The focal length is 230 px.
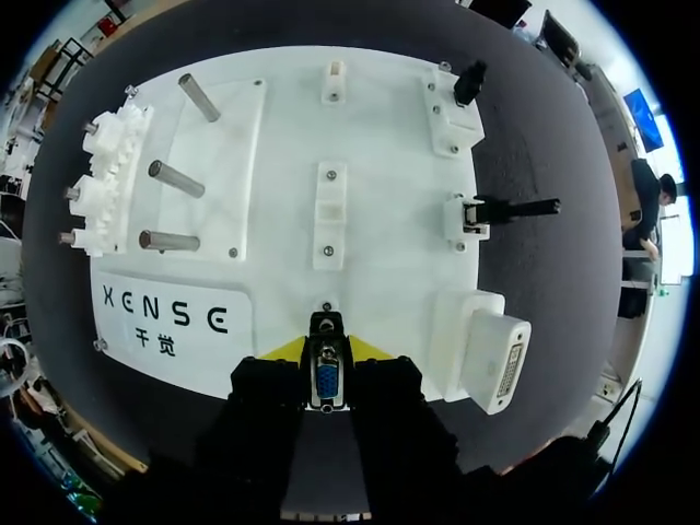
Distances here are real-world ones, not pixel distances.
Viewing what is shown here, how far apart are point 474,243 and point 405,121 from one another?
0.09m

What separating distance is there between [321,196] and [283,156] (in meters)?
0.03

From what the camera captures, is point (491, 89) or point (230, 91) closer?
point (230, 91)

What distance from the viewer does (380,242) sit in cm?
12.4

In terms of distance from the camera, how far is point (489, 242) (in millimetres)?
138

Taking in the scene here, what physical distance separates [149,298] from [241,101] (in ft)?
0.46

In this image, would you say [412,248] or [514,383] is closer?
[514,383]

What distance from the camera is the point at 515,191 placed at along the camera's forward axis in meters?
0.14

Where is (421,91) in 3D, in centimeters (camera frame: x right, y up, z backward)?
(6.0, 11.6, -12.5)

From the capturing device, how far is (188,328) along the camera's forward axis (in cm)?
11.4

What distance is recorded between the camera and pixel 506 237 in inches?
5.49

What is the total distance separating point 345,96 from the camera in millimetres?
120

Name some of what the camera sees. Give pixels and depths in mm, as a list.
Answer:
- boxy white socket block (498,354): 73 mm
- black long-stemmed plug (514,207): 75 mm
- small multi-pin plug (326,381): 78 mm
- short black connector (469,82): 86 mm

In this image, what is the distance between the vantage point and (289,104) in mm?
120

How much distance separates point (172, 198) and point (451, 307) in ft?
0.56

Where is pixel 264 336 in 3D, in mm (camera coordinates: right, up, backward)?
(-41, -45, -120)

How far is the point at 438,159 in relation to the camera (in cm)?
12.6

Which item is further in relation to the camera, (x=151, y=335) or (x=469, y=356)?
(x=151, y=335)
